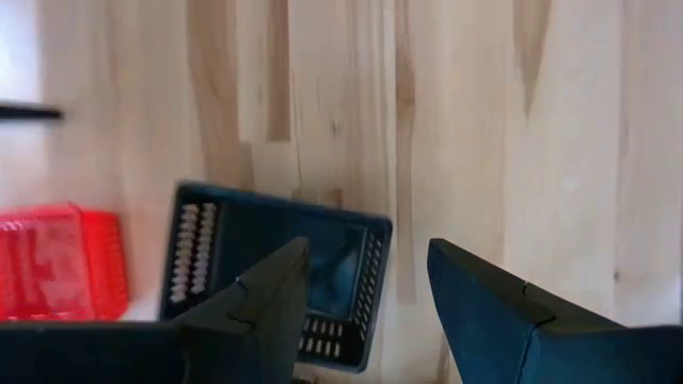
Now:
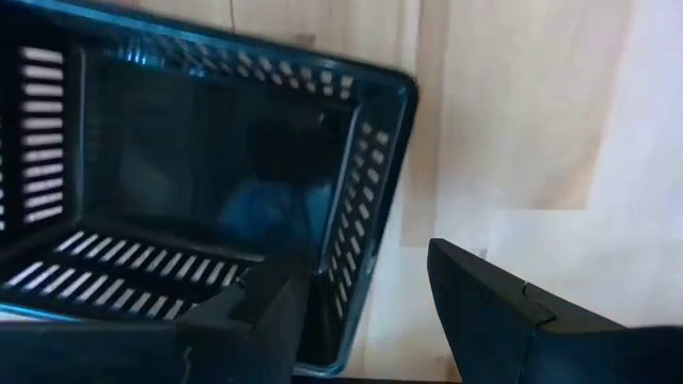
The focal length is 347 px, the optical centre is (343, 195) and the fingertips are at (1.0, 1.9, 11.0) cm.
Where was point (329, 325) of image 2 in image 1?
[356, 344]
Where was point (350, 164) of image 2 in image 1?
[365, 255]
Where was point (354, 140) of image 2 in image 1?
[366, 243]
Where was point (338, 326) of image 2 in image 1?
[361, 344]
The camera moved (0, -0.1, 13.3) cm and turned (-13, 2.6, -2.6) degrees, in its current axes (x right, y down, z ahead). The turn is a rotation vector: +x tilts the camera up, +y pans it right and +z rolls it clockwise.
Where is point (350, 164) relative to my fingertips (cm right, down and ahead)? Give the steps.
Match in image 1: (365, 255)
Lens distortion: small, but the parallax is too slight for a reliable depth
Depth by eye ≈ 15.5 cm
Right of the camera = (x - centre x) * depth / focal length = (350 - 343) * 15.5 / 347 = 0.3 cm
Down from the camera = (y - centre y) * depth / focal length = (164 - 195) * 15.5 / 347 = -1.4 cm
Offset = (right, down, depth) - fingertips = (0.3, -1.4, 15.5) - (1.0, 1.9, 11.0) = (-0.7, -3.3, 4.5) cm
Would closing now pinch that exact spot? no
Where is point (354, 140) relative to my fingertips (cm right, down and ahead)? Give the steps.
Match in image 1: (366, 243)
Lens distortion: small
With the camera's turn undone = (366, 243) rotated by (13, -2.6, 2.6) degrees = (350, 165)
Shift in y = 165 - 140 = 25 px
Pixels from centre = 165 - 195 = -30 px
Depth = (focal length * move down - pixels from centre * move ahead) / shift = (347 * (-0.1) - (-30) * 13.3) / 25 = (-34.7 - (-399)) / 25 = 364.3 / 25 = 14.6 cm
Right of the camera = (x - centre x) * depth / focal length = (354 - 343) * 14.6 / 347 = 0.5 cm
Down from the camera = (y - centre y) * depth / focal length = (140 - 195) * 14.6 / 347 = -2.3 cm
Offset = (right, down, depth) - fingertips = (0.5, -2.3, 14.6) - (1.0, 1.9, 11.0) = (-0.5, -4.2, 3.6) cm
Would closing now pinch that exact spot? no
